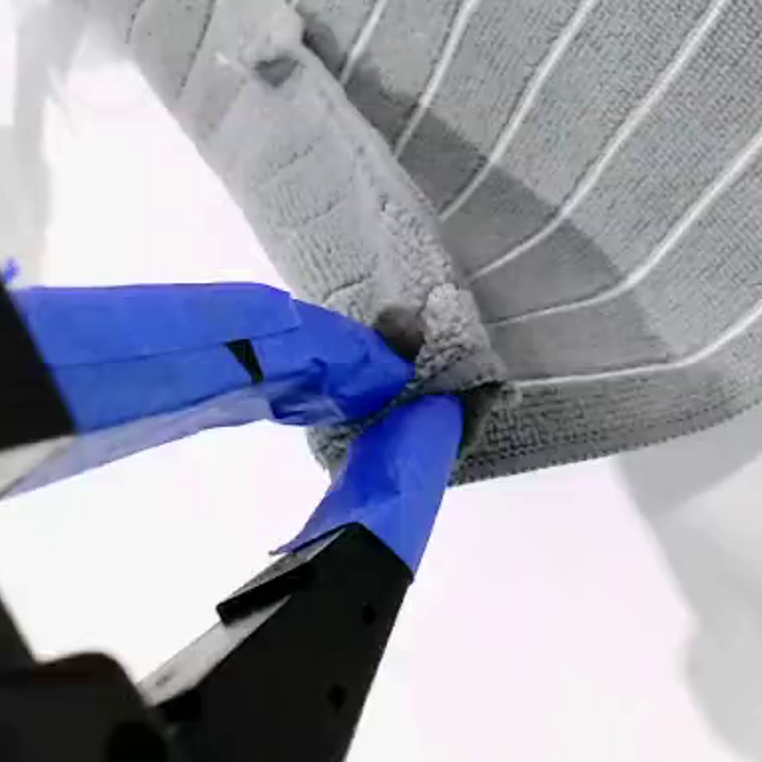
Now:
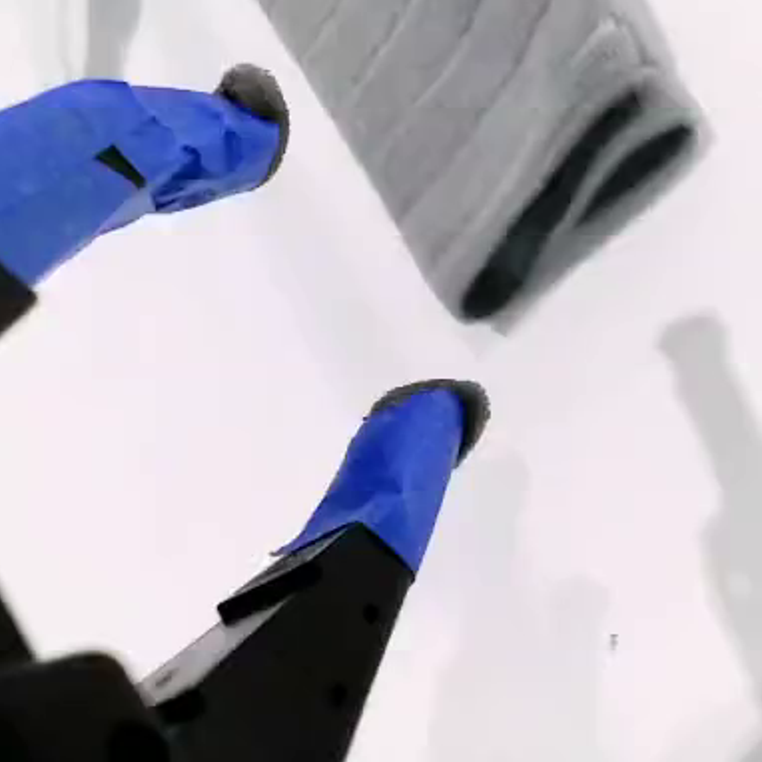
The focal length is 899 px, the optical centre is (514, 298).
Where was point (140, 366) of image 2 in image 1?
[227, 502]
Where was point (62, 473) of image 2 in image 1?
[141, 643]
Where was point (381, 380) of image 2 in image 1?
[609, 495]
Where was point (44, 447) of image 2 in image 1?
[109, 613]
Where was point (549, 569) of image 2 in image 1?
out of view
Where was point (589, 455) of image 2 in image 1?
out of view
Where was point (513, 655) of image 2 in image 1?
out of view
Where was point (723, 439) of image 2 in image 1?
out of view
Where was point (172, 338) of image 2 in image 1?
[267, 463]
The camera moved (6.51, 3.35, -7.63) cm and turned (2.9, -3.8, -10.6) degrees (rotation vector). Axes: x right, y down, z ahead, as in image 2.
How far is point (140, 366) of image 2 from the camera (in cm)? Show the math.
Match in image 1: (227, 502)
Lens distortion: small
Without the rotation = (227, 502) rotated by (-2.9, 3.8, 10.6) degrees = (252, 495)
Shift in y = 495 - 366 = 129 px
Pixels from centre = 495 - 298 = 197 px
Depth = (focal length * move down - pixels from centre * move ahead) / shift = (899 * 3.35 - 197 * (-7.63)) / 129 = (3011.65 - (-1503.11)) / 129 = 4514.76 / 129 = 35.0 cm
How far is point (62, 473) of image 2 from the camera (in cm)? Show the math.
Match in image 1: (141, 643)
Lens distortion: small
Without the rotation = (141, 643) rotated by (-2.9, 3.8, 10.6) degrees = (143, 617)
Shift in y = 617 - 473 = 144 px
Pixels from centre = 617 - 298 = 319 px
Depth = (focal length * move down - pixels from centre * move ahead) / shift = (899 * 3.35 - 319 * (-7.63)) / 144 = (3011.65 - (-2433.97)) / 144 = 5445.62 / 144 = 37.8 cm
